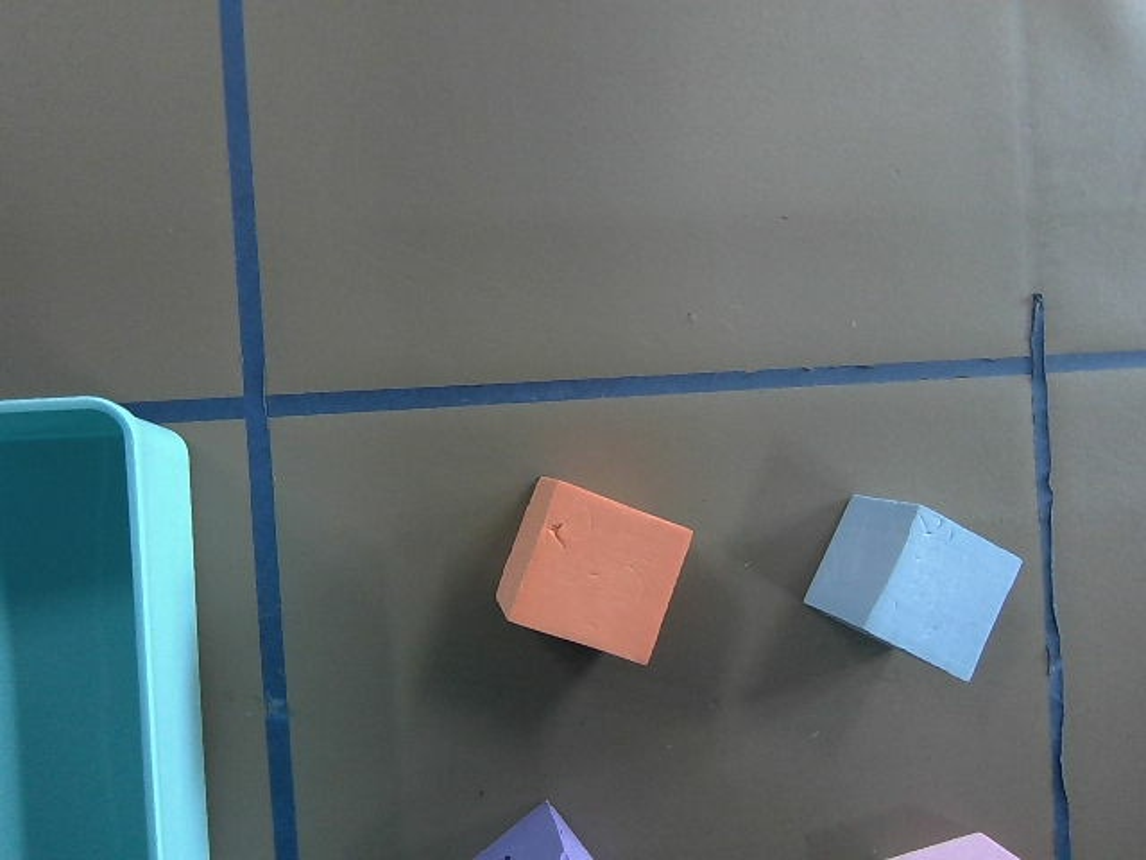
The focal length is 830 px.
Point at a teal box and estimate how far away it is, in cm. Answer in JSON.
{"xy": [101, 735], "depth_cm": 35.6}
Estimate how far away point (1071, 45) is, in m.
0.455
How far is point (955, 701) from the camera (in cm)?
44.0
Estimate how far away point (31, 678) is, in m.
0.351
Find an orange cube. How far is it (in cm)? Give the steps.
Location: (595, 563)
Edge pixels: (568, 639), (615, 502)
Apparent size = √((615 − 568)² + (639 − 502)²) = 145 px
Physical size ≈ 5.9 cm
Distance from the camera = focal length × physical size / apparent size = 830 × 5.9 / 145 = 33.8 cm
